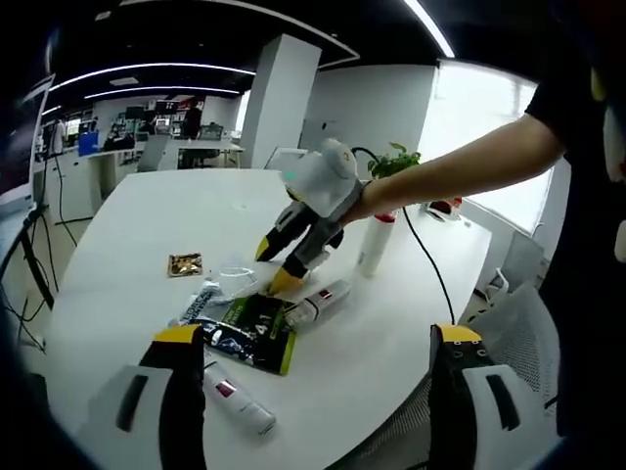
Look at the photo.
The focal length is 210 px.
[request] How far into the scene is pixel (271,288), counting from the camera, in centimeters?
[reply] 26.4 centimeters
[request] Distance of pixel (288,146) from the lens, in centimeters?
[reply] 297.2 centimeters
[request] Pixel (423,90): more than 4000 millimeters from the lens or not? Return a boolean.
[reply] false
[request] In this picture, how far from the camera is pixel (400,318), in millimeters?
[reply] 315 millimeters
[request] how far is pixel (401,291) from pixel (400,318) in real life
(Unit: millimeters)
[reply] 84 millimeters
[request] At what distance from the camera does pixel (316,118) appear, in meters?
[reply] 3.525 meters
